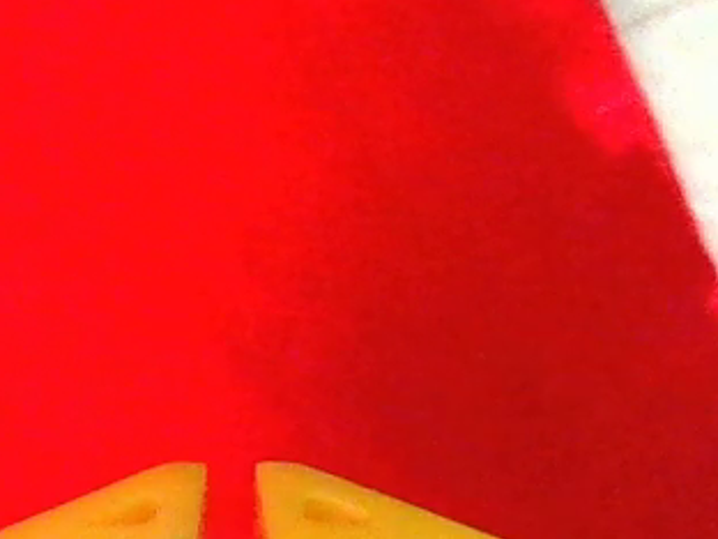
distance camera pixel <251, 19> 3.9 inches
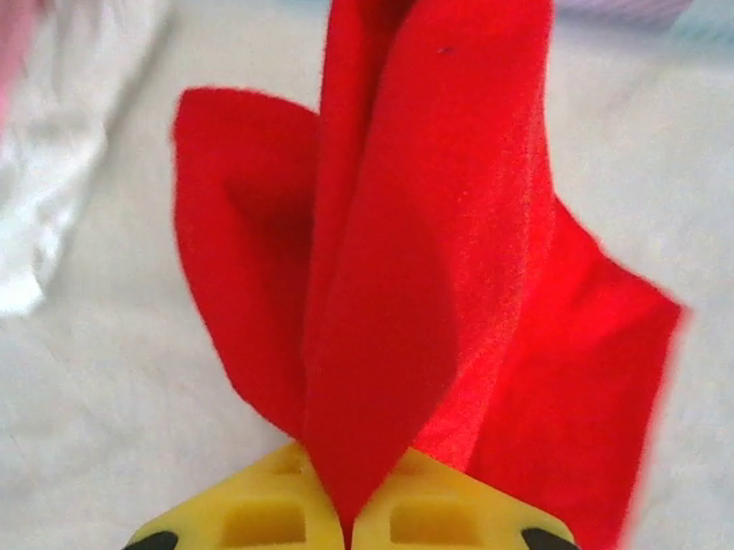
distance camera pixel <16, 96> 9.4 inches
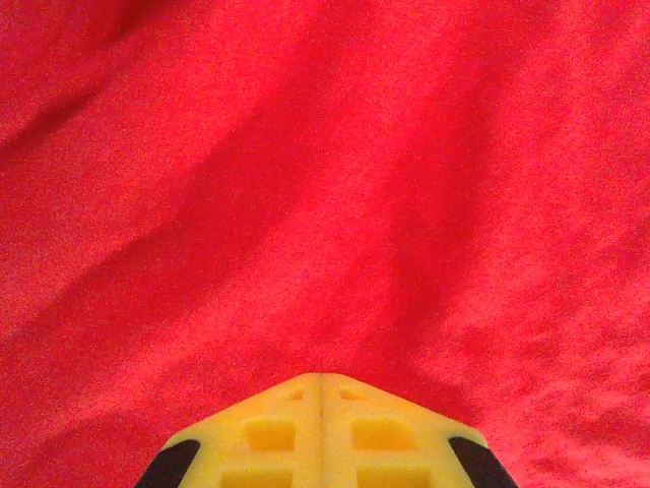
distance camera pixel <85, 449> 5.1 inches
